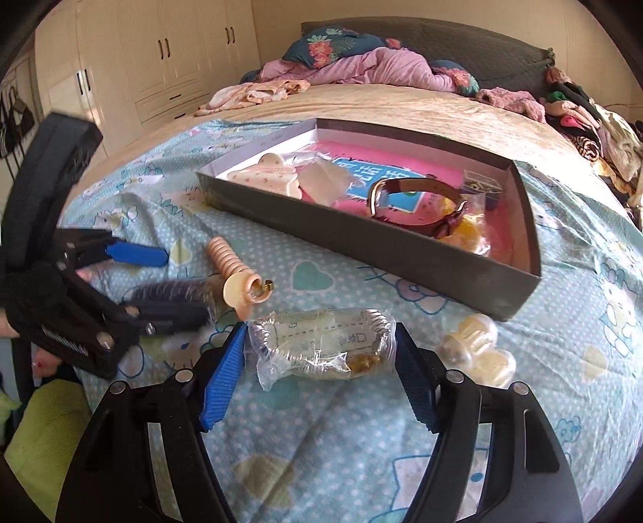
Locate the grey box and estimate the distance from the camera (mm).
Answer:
(402, 258), 143 mm

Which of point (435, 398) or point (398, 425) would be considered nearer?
point (435, 398)

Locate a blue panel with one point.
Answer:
[381, 173]

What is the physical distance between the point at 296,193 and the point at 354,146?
0.17 metres

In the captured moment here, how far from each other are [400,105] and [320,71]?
879 millimetres

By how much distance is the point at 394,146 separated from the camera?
30.4 cm

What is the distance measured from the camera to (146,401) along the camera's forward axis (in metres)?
0.06

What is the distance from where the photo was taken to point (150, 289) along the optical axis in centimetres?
13.9

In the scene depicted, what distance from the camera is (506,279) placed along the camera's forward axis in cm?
10.6

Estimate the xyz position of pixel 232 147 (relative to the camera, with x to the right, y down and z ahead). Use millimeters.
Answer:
(-151, -202, 375)

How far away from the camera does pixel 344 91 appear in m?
0.87

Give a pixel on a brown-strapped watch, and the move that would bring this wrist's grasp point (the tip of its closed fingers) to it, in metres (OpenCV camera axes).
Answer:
[418,209], offset (0.087, -0.085, 0.074)

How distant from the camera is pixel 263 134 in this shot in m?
0.42

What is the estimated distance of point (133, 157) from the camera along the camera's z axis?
0.55m

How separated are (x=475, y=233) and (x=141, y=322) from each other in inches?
9.01

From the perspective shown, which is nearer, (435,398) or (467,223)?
(435,398)

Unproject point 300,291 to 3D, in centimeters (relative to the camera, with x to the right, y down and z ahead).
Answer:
(-1.2, 1.7, 15.6)

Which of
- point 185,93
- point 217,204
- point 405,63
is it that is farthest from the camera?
point 185,93

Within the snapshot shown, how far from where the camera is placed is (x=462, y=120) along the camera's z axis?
488 mm

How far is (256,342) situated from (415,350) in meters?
0.07
